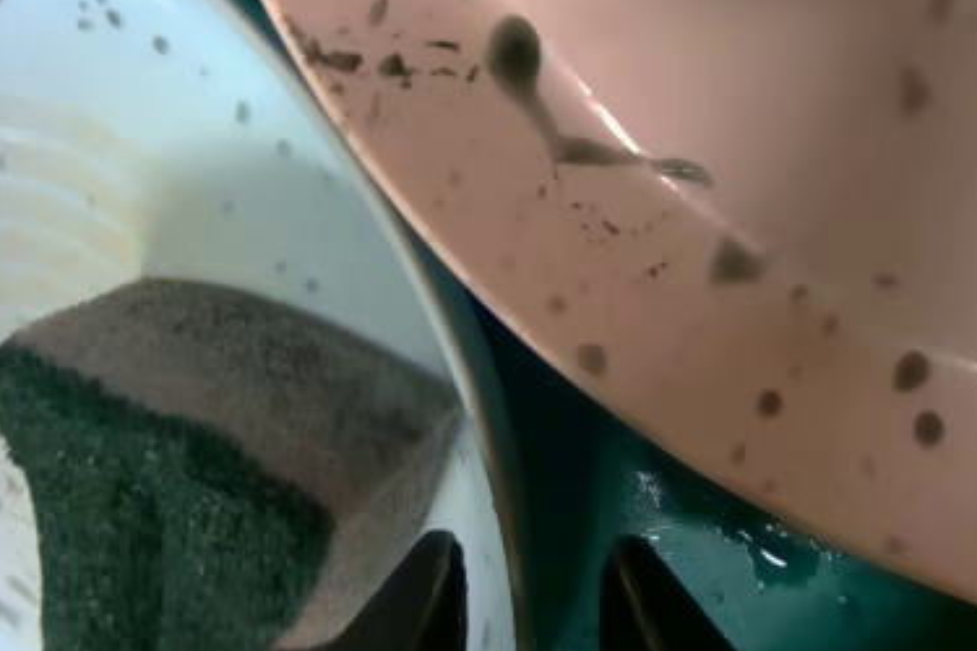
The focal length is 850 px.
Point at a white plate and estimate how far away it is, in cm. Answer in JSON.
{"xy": [87, 157], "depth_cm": 12.1}
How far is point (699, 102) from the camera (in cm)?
8.7
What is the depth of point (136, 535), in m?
0.091
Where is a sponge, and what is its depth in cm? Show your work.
Location: (227, 441)
Opposite edges: (37, 523), (436, 483)
Size in the image = sqrt((436 - 37)**2 + (523 - 483)**2) = 401 px
Real size ~ 4.5 cm
Distance = focal length * real size / size in the image = 850 * 4.5 / 401 = 9.5 cm
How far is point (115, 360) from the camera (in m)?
0.098
